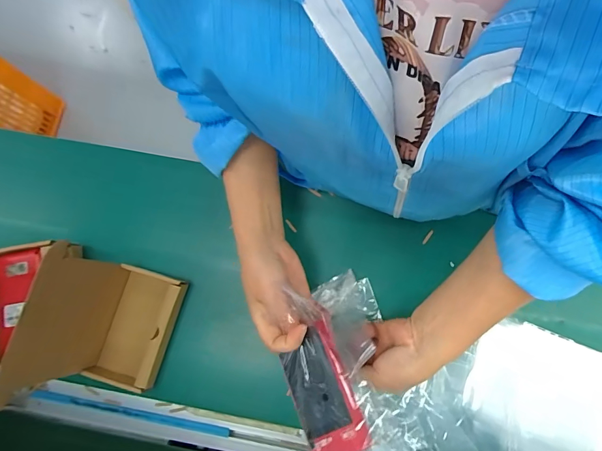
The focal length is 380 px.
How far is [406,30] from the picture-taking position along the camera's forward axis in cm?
17.0

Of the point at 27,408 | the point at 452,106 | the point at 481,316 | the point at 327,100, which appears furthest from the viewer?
the point at 27,408

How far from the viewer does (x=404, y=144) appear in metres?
0.229

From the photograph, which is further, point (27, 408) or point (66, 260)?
point (27, 408)

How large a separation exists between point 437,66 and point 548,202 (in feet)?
0.536

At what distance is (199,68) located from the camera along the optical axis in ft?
0.833

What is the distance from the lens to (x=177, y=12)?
0.227 m

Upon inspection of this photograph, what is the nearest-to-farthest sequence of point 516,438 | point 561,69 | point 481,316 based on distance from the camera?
point 561,69
point 481,316
point 516,438

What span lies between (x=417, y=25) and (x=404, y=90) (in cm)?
3.9

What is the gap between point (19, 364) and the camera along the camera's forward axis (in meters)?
0.391

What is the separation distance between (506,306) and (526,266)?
4.7 centimetres

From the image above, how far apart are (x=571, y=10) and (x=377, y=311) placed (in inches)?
15.09

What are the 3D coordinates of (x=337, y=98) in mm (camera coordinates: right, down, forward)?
(22, -73, 219)

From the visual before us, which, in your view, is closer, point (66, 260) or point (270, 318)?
point (270, 318)

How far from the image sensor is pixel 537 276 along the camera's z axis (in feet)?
0.918

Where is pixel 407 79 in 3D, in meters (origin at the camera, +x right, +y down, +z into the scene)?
(0.055, -0.075, 0.191)

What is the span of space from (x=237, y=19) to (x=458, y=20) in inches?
4.61

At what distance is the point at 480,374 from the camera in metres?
0.439

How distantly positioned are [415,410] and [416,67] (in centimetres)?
40.2

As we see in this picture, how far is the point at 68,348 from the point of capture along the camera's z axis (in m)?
0.443

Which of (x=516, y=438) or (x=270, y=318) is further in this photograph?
(x=516, y=438)

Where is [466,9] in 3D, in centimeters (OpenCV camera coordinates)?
(7.1, -9.3, 15.7)

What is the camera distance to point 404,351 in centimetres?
34.9
